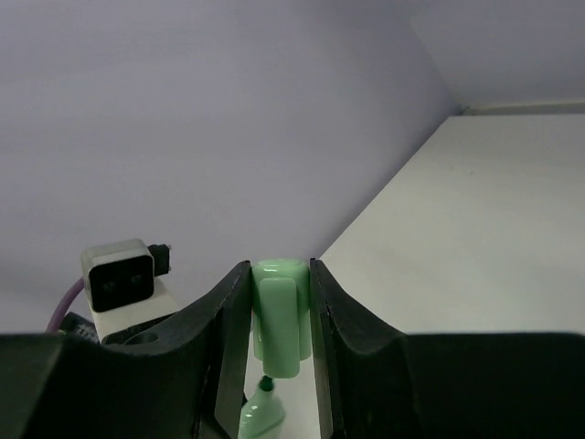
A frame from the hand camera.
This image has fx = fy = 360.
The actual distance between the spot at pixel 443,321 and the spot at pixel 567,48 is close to 42.0cm.
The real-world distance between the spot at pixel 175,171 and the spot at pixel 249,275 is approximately 57.2cm.
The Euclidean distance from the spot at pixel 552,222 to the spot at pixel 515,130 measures 22.9cm.
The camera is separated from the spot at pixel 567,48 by 50.3cm.
